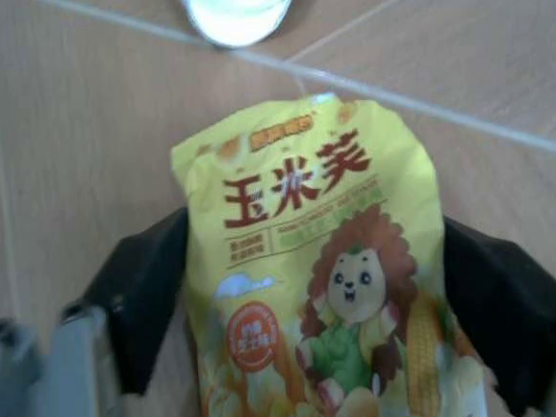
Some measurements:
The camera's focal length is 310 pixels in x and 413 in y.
the yellow bag at pixel (x=317, y=293) camera depth: 11 cm
the spot at (x=374, y=36) camera depth: 18 cm
the spot at (x=196, y=108) camera distance: 17 cm
est. distance the spot at (x=260, y=84) to the yellow bag at pixel (x=317, y=293): 10 cm
estimated depth of the spot at (x=139, y=139): 17 cm
3D dist the spot at (x=64, y=274) to the spot at (x=374, y=36): 19 cm
